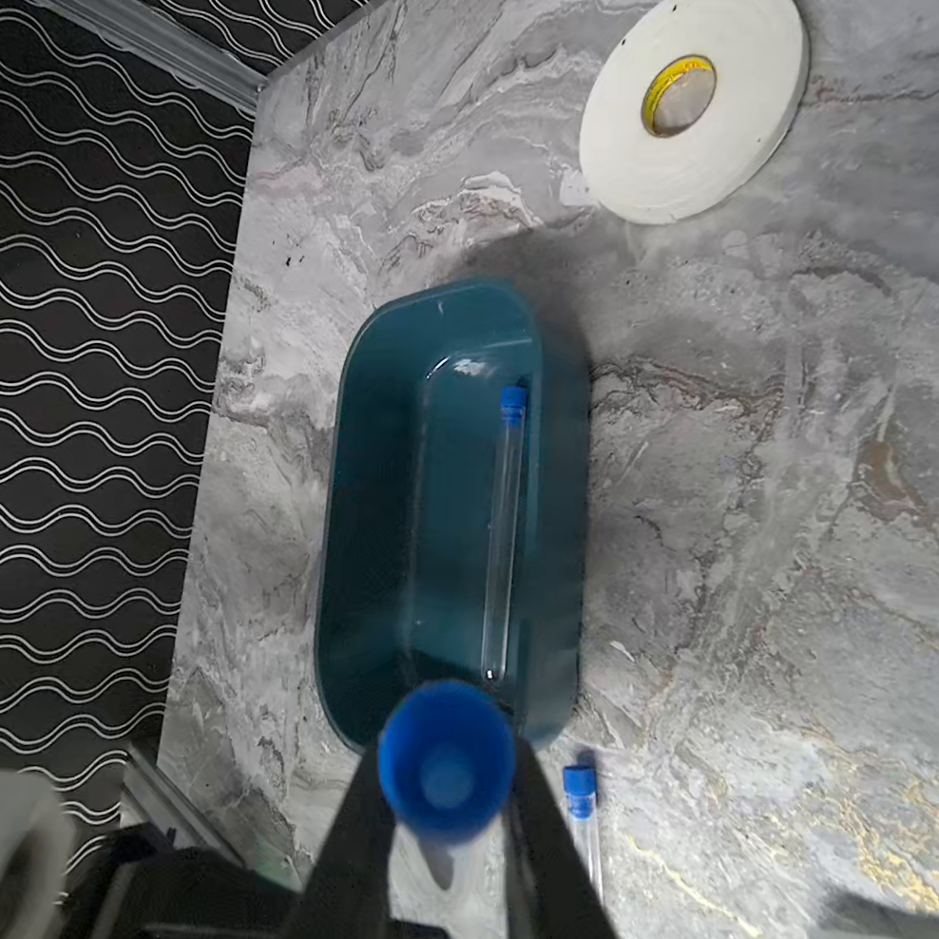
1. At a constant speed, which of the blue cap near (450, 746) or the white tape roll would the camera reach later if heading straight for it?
the white tape roll
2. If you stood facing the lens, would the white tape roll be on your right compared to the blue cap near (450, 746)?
no
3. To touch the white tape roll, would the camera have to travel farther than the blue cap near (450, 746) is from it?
yes
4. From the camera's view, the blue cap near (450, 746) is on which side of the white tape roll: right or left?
left
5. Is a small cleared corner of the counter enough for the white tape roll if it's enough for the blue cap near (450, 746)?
no
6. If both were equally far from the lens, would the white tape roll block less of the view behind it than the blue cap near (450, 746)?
no
